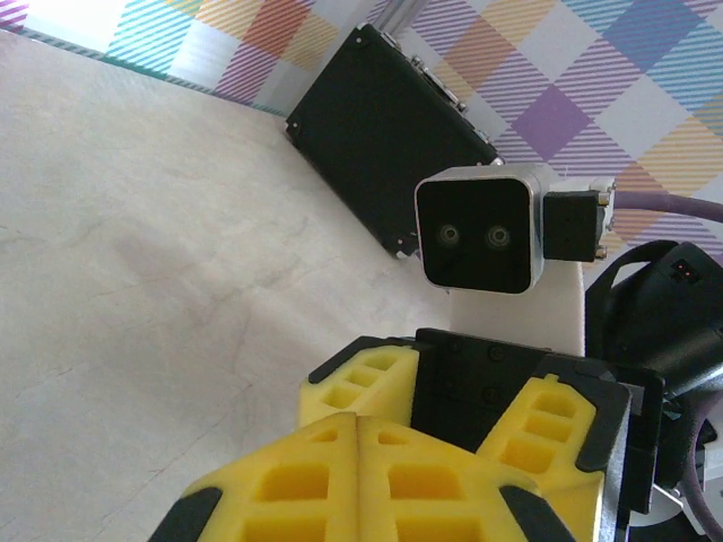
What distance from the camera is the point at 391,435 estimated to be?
0.08 meters

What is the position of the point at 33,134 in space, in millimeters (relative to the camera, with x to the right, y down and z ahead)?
(-266, -114, 362)

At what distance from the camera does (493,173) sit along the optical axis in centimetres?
14.8

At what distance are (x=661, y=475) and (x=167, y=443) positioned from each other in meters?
0.28

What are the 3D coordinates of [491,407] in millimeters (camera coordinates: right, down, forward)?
(49, 48, 158)

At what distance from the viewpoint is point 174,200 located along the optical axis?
430 millimetres

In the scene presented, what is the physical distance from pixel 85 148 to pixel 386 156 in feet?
1.30

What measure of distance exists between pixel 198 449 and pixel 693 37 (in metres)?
0.78

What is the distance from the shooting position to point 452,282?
168 mm

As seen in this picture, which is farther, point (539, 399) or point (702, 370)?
point (702, 370)

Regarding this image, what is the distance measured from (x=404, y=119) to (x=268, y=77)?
274 mm

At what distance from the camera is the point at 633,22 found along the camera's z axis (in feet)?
2.07

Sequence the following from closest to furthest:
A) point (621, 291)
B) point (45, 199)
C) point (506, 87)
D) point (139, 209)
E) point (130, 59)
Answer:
1. point (621, 291)
2. point (45, 199)
3. point (139, 209)
4. point (130, 59)
5. point (506, 87)

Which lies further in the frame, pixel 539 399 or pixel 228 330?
pixel 228 330

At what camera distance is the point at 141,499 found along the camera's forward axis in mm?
239

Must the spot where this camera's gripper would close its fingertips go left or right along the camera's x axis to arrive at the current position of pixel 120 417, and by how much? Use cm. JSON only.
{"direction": "left", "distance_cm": 14.0}

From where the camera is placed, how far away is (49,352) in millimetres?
257

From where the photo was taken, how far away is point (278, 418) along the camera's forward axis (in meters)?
0.34

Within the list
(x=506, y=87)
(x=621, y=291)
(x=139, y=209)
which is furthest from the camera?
(x=506, y=87)

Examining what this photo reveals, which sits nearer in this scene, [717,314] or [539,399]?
[539,399]

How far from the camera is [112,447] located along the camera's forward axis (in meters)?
0.25

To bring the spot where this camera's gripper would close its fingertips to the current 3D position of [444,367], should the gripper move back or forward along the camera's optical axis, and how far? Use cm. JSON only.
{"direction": "forward", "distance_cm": 7.6}

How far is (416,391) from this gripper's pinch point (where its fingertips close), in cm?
6.8

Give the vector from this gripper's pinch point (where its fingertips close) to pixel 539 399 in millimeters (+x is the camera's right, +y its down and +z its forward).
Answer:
(50, 0, 28)

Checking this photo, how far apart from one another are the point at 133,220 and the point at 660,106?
2.299 feet

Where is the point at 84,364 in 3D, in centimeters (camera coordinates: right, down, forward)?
(-16.4, 5.6, 26.7)

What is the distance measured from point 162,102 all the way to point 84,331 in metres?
0.36
